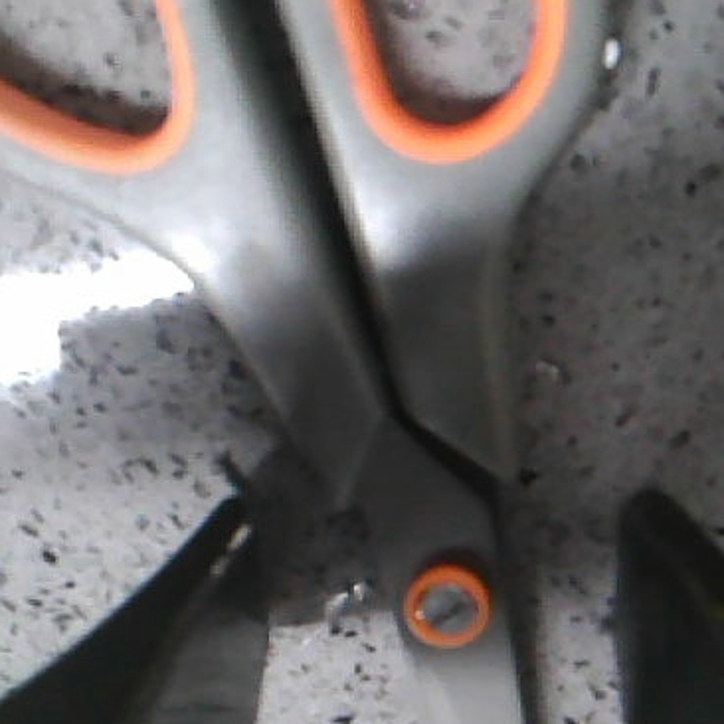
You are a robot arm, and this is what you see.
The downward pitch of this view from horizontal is 70 deg.
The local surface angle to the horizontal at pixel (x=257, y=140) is 16 deg.
